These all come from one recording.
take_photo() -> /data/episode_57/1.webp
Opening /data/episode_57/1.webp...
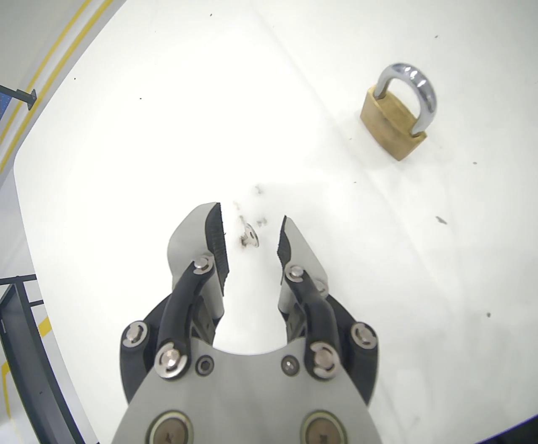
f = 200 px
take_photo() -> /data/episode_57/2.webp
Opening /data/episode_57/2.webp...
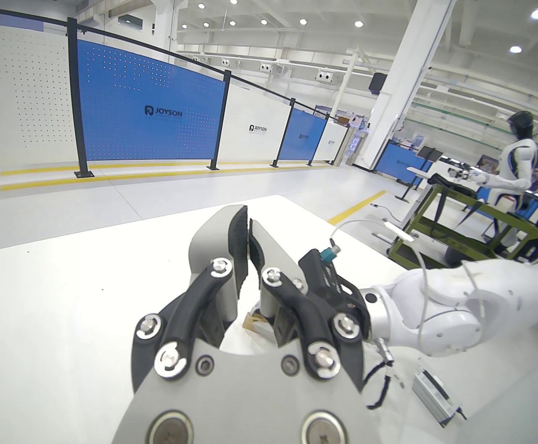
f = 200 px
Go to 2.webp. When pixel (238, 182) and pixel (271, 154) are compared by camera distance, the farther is pixel (271, 154).
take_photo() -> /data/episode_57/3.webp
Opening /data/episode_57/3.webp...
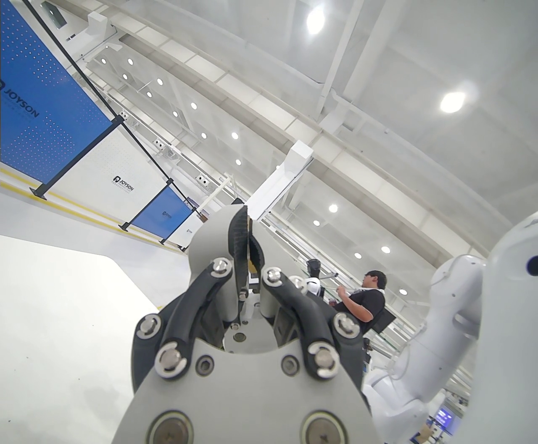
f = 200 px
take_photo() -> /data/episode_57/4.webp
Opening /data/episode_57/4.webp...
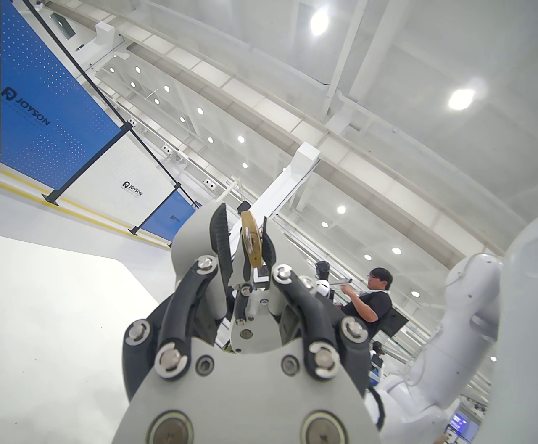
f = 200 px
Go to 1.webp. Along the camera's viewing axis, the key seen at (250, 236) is 18 centimetres out.
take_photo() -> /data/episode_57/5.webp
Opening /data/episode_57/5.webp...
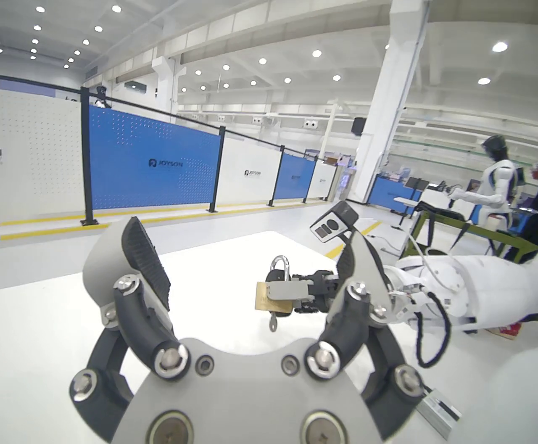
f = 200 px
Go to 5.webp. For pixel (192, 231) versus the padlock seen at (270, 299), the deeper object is pixel (192, 231).
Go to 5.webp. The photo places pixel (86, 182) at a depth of 175 centimetres.
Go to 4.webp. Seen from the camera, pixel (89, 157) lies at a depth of 203 centimetres.
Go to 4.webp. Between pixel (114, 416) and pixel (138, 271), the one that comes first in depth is pixel (114, 416).
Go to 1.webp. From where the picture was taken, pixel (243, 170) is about 18 centimetres away.
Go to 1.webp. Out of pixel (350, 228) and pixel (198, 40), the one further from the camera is pixel (198, 40).
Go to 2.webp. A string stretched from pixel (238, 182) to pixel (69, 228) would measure 177 centimetres.
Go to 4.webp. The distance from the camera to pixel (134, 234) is 328 centimetres.
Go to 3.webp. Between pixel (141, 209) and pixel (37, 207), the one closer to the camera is pixel (37, 207).
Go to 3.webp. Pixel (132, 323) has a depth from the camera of 46 centimetres.
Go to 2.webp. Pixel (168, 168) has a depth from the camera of 229 centimetres.
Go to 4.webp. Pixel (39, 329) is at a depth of 26 centimetres.
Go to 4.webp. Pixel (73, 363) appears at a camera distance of 26 centimetres.
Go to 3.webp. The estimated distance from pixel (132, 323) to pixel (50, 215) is 212 centimetres.
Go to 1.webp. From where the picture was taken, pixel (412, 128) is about 11 centimetres away.
